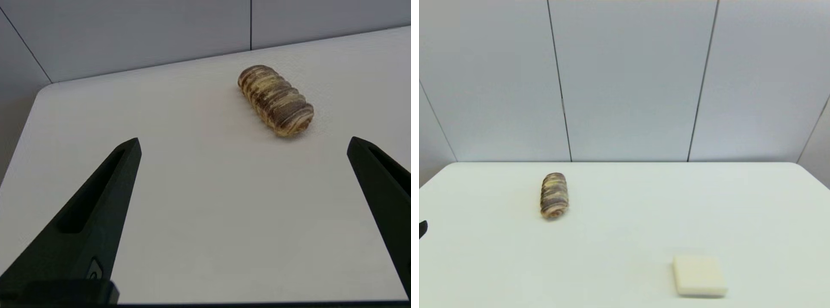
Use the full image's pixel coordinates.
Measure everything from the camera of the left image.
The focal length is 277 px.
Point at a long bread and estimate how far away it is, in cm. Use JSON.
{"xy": [275, 100], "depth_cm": 40.7}
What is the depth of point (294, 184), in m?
0.363
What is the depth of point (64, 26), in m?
0.464
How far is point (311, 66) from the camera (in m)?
0.518
